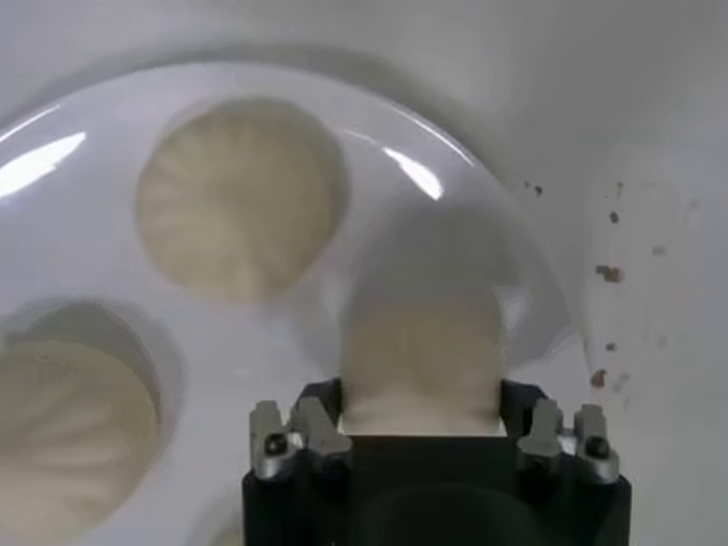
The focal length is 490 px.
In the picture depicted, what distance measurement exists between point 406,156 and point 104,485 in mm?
194

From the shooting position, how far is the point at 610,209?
0.811ft

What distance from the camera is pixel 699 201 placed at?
0.820 ft

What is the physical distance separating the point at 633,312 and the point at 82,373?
0.878 ft

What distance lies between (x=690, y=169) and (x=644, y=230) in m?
0.04

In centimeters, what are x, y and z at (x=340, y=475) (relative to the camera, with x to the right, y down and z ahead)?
(-0.7, 6.1, 14.8)

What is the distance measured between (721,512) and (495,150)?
0.23 m

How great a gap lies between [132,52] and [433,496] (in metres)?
0.23

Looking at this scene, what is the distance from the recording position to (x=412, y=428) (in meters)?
0.21

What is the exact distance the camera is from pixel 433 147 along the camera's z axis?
0.730ft

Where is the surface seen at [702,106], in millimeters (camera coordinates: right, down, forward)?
(183, -90, 249)

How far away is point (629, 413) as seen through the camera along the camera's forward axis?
0.25m

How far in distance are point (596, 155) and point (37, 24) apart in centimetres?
27.7

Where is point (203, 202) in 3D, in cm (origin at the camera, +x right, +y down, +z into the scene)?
(-7.1, -3.2, 22.3)

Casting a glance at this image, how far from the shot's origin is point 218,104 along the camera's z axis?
222 millimetres

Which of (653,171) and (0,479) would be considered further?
(653,171)

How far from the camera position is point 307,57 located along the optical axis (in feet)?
0.78

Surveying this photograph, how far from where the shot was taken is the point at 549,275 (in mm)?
232

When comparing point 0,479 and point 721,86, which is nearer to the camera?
point 0,479

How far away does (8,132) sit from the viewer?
0.724 ft
